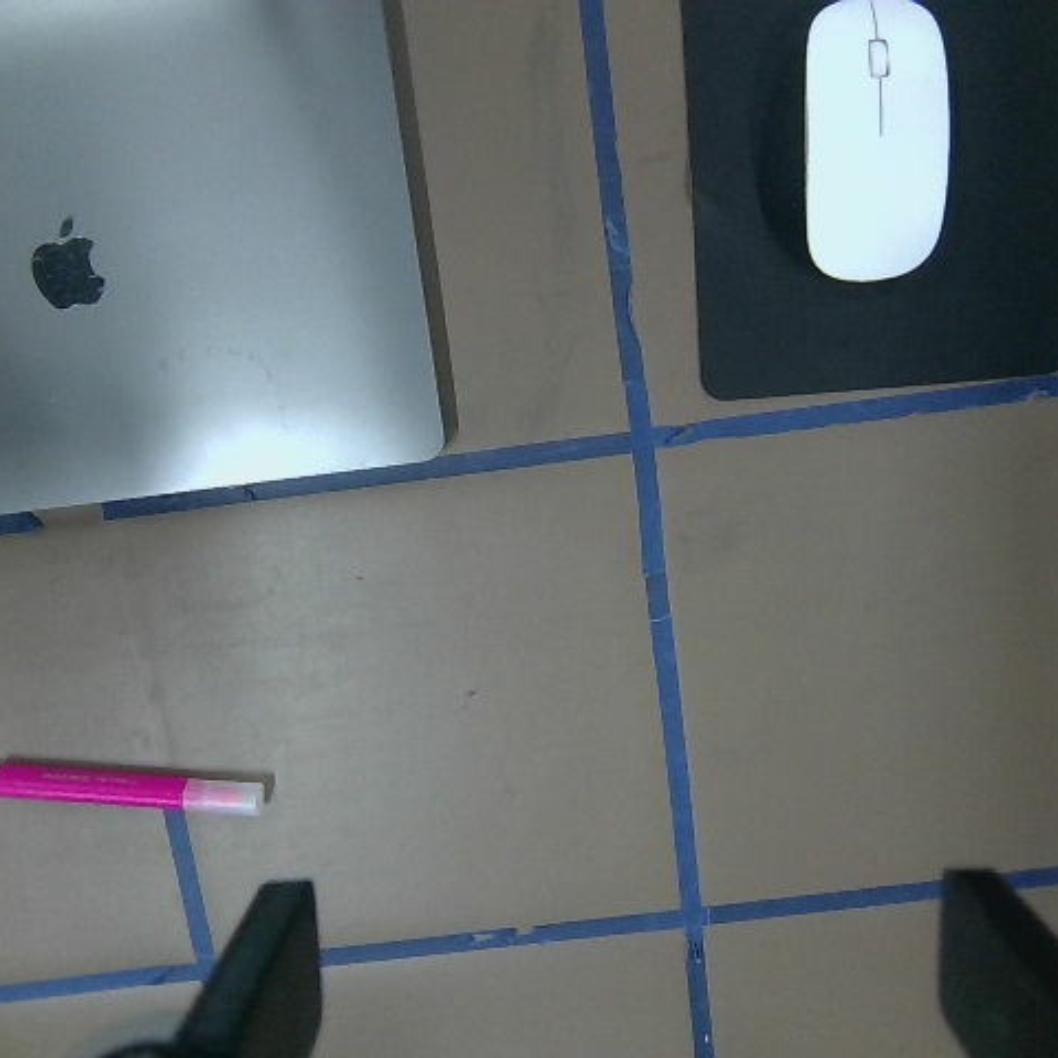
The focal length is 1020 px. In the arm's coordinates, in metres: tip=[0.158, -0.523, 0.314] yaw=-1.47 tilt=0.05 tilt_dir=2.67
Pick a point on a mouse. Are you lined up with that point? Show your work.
Mouse: pixel (878, 65)
Going straight down, the gripper lands at: (591, 564)
Gap right in the image ≈ 0.120 m
Gap up in the image ≈ 0.210 m
Image right, in the arm's axes = (cos(yaw), sin(yaw)) = (cos(-1.47), sin(-1.47)) = (0.101, -0.995)
Image up, in the arm's axes = (-sin(yaw), cos(yaw)) = (0.995, 0.101)
Move = gap right · image right + gap up · image up = 0.120 · (0.101, -0.995) + 0.210 · (0.995, 0.101) = (0.221, -0.098) m
Target = tip + move = (0.158, -0.523) + (0.221, -0.098) = (0.379, -0.621) m
Distance to move = √(0.221² + (-0.098)²) = 0.242 m
Lined up (within 0.02 m)? 0.242 ≥ 0.02, so no
